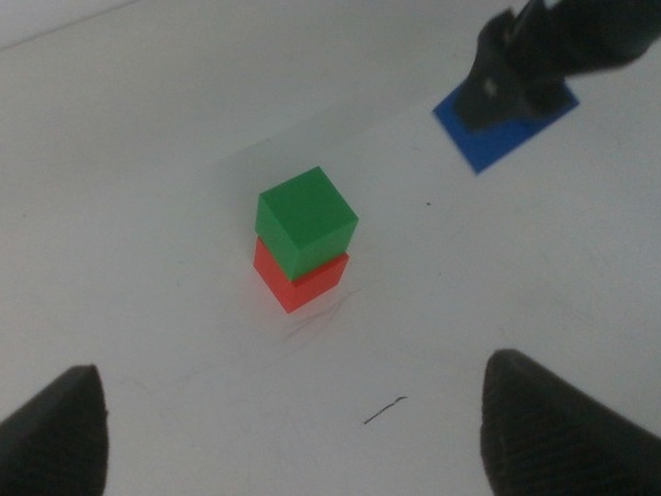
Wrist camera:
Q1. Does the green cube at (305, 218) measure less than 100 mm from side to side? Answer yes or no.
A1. yes

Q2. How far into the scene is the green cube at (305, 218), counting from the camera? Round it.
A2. Roughly 0.41 m from the viewpoint.

